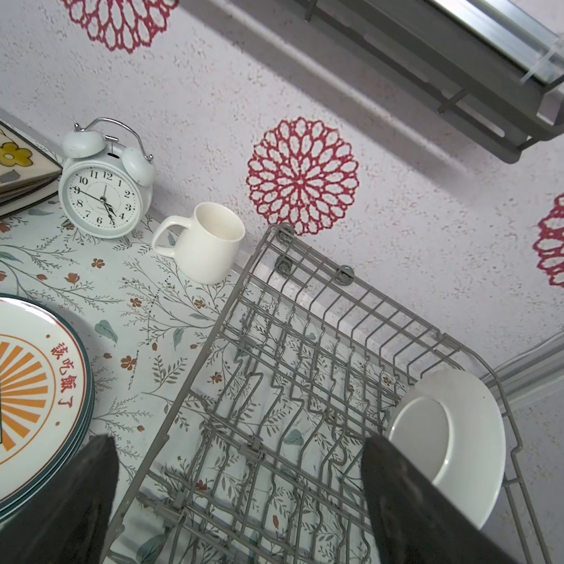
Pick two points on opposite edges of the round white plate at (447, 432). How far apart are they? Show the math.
Real span ≈ 13.1 cm
Opposite edges: (411, 387), (502, 478)
Span in pixels = √((502 - 411)² + (478 - 387)²) = 129 px
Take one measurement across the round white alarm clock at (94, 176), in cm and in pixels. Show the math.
Real span ≈ 10.7 cm
Opposite edges: (62, 174), (152, 181)
Span in pixels = √((152 - 62)² + (181 - 174)²) = 90 px
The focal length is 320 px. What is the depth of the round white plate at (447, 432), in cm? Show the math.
Distance = focal length · real span / span in pixels = 320 · 13.1 / 129 = 32.5 cm
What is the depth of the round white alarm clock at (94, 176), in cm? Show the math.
Distance = focal length · real span / span in pixels = 320 · 10.7 / 90 = 38.0 cm
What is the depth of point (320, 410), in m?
0.44
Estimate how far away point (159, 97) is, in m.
0.49
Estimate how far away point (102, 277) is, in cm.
41.9
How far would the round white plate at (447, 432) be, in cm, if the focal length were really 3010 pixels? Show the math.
Distance = focal length · real span / span in pixels = 3010 · 13.1 / 129 = 305.7 cm
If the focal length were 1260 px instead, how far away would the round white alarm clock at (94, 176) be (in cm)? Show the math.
Distance = focal length · real span / span in pixels = 1260 · 10.7 / 90 = 149.8 cm
